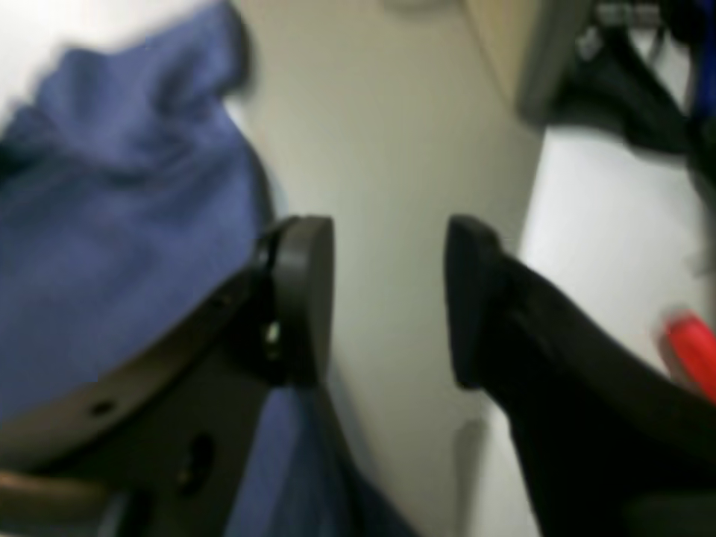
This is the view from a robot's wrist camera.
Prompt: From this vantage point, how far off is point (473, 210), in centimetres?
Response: Roughly 25.0 centimetres.

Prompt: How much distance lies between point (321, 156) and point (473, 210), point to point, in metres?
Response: Around 0.106 metres, point to point.

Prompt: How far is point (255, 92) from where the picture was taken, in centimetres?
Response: Approximately 29.6 centimetres.

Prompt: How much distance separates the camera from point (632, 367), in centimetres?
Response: Depth: 5.9 centimetres.

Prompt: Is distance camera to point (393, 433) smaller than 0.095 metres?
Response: Nope

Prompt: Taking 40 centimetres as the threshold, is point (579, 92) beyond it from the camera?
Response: Nope

